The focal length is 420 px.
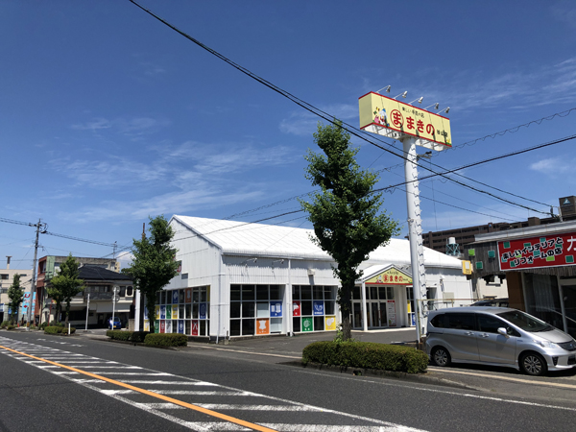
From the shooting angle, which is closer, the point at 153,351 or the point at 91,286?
the point at 153,351

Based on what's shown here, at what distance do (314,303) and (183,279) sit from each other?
31.0ft

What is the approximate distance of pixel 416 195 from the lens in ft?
69.2

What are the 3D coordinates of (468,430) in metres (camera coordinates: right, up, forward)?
(2.48, -2.95, 5.75)

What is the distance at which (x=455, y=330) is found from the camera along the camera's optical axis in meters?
12.5

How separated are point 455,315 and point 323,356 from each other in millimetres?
4268

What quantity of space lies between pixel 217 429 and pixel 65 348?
1925cm

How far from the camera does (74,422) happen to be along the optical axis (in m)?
6.26

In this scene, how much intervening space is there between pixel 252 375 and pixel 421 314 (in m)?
9.64

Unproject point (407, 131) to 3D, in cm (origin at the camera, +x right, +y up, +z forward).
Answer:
(678, 482, 2370)

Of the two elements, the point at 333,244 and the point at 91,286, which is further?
the point at 91,286

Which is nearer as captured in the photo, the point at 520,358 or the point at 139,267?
the point at 520,358

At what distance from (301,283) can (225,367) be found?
630 inches

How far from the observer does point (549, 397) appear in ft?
26.9

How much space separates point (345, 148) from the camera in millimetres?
15047

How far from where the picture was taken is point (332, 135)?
14859 mm

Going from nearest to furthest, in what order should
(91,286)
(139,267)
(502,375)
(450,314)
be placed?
(502,375) < (450,314) < (139,267) < (91,286)

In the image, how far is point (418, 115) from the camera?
24.7m

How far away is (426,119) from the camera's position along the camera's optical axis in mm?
25125

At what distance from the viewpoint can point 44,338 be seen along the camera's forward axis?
105 feet

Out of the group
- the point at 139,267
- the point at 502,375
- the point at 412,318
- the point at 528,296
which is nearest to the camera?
the point at 502,375

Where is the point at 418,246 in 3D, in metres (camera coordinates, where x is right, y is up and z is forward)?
(6.45, -1.50, 20.70)

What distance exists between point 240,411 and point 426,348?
8.43 metres
